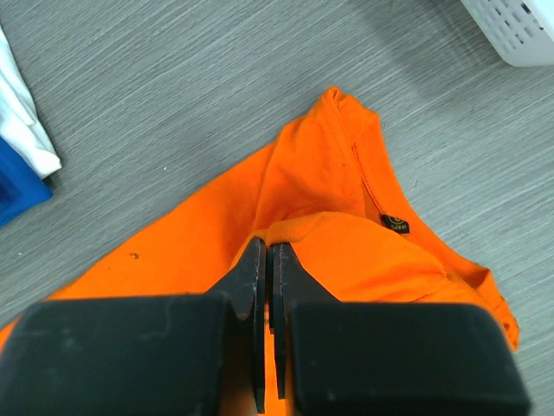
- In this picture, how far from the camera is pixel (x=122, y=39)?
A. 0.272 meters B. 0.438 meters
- A. 0.272 meters
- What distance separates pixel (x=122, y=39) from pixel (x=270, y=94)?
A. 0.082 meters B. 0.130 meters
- B. 0.130 meters
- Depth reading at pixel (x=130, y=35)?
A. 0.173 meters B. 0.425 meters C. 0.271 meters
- C. 0.271 meters
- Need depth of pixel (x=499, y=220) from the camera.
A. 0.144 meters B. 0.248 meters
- B. 0.248 meters
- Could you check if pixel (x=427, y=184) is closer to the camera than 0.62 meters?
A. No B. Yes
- B. Yes
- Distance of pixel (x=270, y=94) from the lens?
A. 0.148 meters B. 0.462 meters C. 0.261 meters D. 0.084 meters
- C. 0.261 meters
